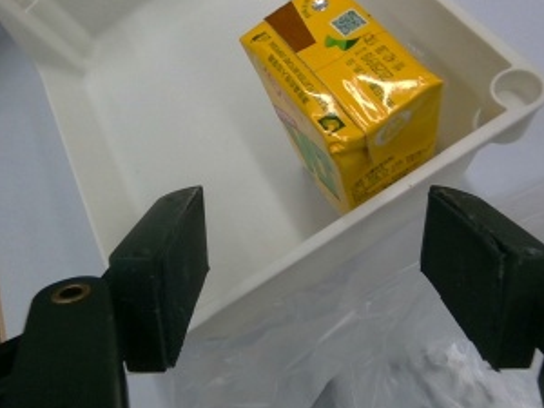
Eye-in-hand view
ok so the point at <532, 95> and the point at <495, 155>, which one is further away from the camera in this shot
point at <495, 155>
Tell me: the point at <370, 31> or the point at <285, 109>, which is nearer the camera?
point at <370, 31>
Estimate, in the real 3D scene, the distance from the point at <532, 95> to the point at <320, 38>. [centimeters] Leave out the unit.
7.8
